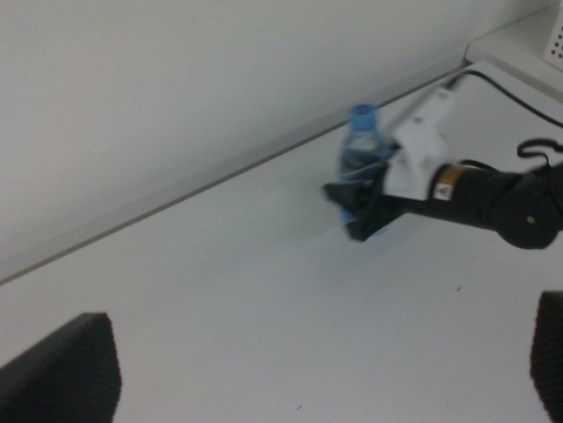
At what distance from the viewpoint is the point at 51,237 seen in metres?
0.686

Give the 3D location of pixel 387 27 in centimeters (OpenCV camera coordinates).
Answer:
(16.3, -28.2, 81.3)

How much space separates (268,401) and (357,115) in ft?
0.989

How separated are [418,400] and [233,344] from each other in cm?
19.6

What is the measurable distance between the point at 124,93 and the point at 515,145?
0.548 meters

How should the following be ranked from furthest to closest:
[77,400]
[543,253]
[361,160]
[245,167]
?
[245,167]
[543,253]
[361,160]
[77,400]

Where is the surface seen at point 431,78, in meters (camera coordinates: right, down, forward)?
(0.277, -0.247, 0.977)

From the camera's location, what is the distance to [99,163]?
658mm

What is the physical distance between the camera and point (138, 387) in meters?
0.528

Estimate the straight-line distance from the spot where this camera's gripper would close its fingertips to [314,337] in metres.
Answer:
0.465

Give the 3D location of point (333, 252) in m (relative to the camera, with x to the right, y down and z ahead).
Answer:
(0.064, 0.050, 0.651)

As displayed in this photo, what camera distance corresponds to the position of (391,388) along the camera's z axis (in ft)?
1.748

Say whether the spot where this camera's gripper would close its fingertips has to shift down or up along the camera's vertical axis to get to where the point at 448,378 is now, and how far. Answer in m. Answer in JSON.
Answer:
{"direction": "down", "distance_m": 0.140}

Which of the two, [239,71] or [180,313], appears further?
[239,71]

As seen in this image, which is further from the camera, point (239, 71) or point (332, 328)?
point (239, 71)

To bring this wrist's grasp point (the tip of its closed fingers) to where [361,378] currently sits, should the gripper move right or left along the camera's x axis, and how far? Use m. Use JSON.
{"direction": "right", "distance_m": 0.073}

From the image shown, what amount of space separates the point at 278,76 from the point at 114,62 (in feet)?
0.784

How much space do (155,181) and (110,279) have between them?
16.7 cm

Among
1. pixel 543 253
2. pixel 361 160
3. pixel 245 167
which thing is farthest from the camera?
pixel 245 167

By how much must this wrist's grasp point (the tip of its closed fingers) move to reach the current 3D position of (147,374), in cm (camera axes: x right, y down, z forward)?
(-14.2, 13.1, 41.8)

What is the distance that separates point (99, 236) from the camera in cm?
72.2

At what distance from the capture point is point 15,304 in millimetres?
582

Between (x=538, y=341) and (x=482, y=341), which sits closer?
(x=538, y=341)

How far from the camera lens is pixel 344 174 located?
1.917 feet

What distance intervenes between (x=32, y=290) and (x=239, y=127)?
13.37 inches

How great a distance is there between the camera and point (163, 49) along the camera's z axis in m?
0.608

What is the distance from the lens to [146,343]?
0.562 m
